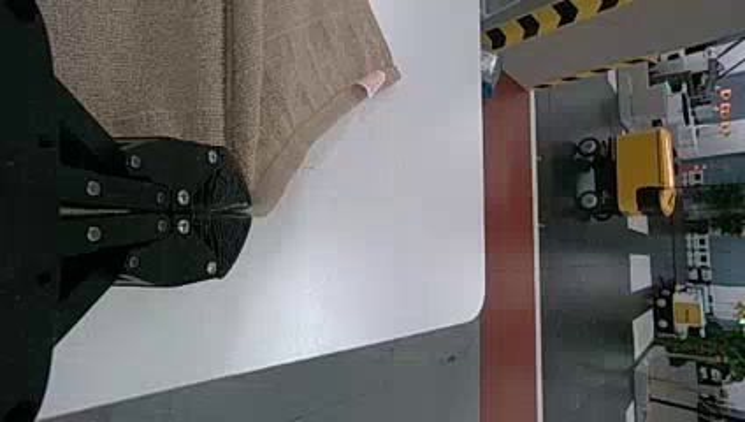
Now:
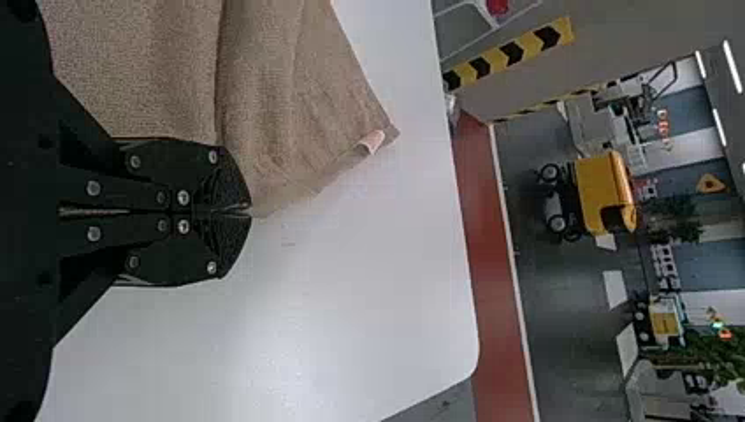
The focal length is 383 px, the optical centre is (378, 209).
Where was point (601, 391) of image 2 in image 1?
[609, 369]
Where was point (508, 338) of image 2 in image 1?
[521, 307]
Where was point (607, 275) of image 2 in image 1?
[633, 258]
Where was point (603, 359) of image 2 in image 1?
[616, 340]
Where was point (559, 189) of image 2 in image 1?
[596, 164]
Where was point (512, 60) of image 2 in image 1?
[564, 20]
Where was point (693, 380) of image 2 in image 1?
[707, 372]
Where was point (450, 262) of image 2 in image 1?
[465, 216]
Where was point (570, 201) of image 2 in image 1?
[605, 178]
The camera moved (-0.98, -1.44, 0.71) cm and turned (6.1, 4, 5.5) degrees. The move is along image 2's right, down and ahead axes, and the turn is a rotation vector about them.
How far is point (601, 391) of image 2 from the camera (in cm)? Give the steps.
Same point in image 1: (609, 369)
Lens distortion: small
Corrected for the turn = (609, 369) rotated by (-6.1, -4, -5.5) degrees = (600, 389)
Disparity in y = 389 − 391 = -2 px, too small to triangulate
Depth by eye ≈ 418.4 cm
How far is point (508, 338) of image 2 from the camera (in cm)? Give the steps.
Same point in image 1: (521, 307)
Lens distortion: small
Corrected for the turn = (521, 307) rotated by (-6.1, -4, -5.5) degrees = (506, 336)
Disparity in x = 506 − 508 = -2 px, too small to triangulate
Depth by eye ≈ 254.2 cm
